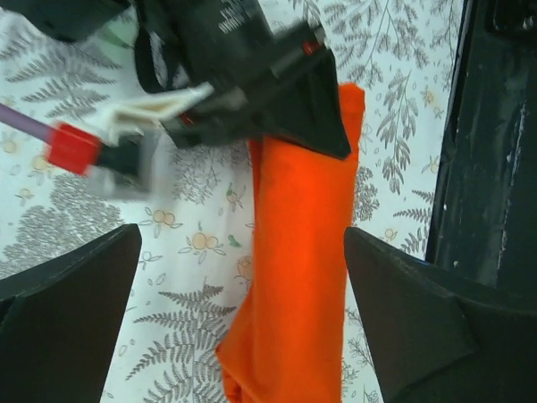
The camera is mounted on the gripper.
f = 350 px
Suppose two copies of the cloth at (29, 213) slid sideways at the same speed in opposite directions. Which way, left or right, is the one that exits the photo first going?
left
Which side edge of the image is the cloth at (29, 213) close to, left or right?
left
